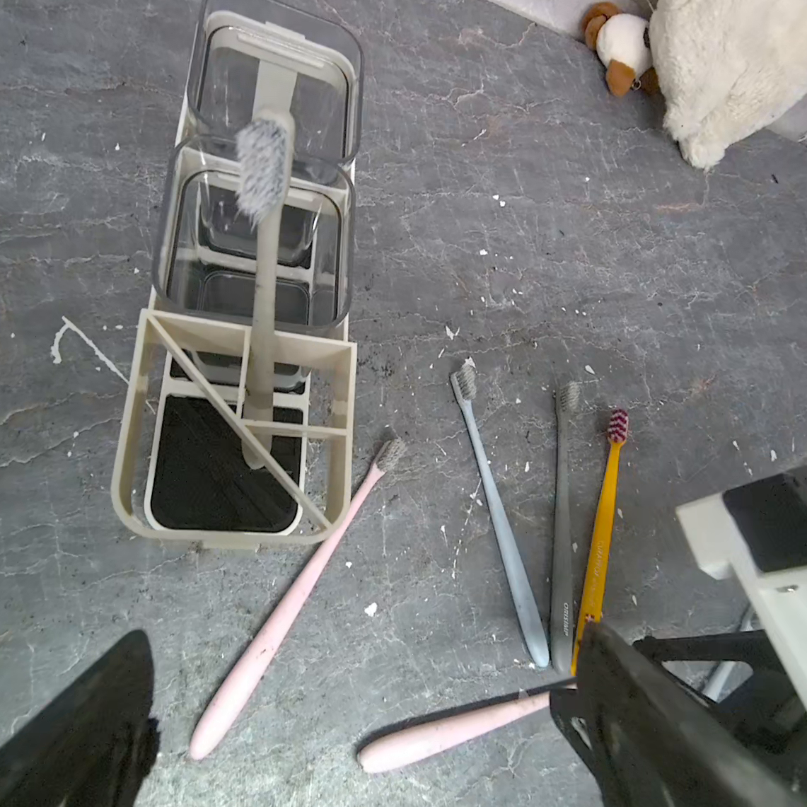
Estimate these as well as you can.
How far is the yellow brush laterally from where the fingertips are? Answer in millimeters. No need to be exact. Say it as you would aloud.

one hundred fifty-eight millimetres right

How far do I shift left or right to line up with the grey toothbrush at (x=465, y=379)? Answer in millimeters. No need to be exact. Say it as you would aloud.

sixty-six millimetres right

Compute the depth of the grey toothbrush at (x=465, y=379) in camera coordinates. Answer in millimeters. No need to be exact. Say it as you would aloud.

three hundred twenty-four millimetres

